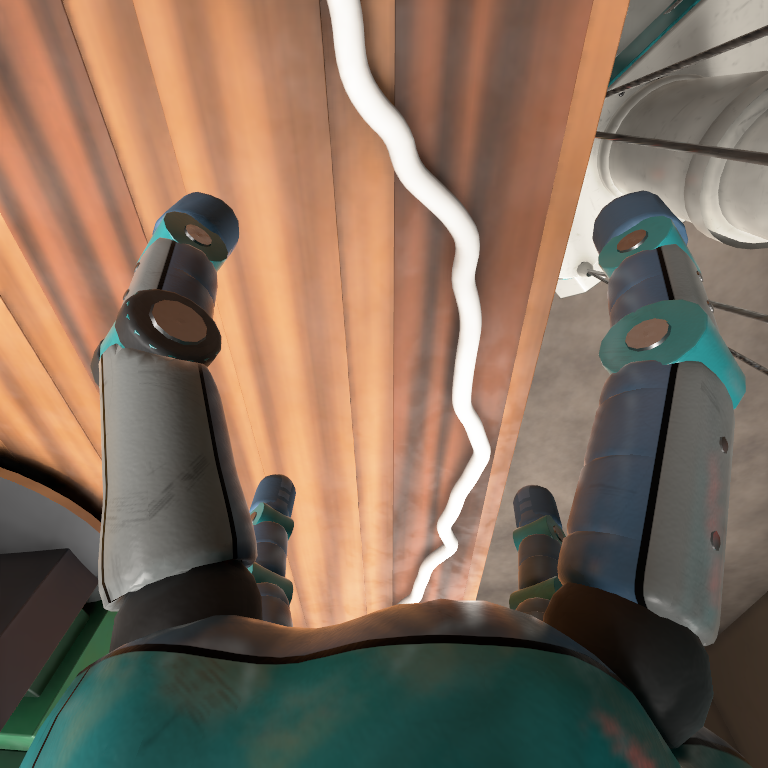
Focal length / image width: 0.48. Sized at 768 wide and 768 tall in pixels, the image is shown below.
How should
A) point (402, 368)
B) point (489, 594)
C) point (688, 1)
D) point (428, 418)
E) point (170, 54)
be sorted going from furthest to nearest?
point (489, 594) > point (688, 1) > point (428, 418) > point (402, 368) > point (170, 54)

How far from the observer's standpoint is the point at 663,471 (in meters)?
0.045

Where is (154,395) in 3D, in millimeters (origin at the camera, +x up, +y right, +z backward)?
(-2, -31, -52)

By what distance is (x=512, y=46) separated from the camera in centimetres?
17.7

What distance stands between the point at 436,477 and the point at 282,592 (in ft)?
0.828

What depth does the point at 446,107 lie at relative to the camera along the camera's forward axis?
0.192 metres

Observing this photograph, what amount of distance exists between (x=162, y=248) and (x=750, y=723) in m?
3.020

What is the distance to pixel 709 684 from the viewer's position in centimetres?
3.7

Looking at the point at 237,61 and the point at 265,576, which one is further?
the point at 237,61

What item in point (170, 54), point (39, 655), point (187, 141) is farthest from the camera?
point (39, 655)

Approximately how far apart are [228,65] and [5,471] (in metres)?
0.385

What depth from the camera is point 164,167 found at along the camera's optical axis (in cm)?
21.7

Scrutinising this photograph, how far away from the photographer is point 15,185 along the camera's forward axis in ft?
0.738

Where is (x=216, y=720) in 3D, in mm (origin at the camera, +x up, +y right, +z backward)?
(-26, -13, -30)

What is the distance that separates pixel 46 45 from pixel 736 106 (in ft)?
1.839

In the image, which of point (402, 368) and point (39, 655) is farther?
point (39, 655)

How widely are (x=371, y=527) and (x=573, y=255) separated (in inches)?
25.12

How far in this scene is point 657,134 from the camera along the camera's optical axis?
19.56 inches

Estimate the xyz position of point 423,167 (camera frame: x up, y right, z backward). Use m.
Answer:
(0.111, 0.020, -0.198)

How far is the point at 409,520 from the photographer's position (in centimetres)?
38.7

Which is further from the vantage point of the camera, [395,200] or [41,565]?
[41,565]

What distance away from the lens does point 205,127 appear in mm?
203

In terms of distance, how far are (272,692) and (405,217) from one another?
0.227m
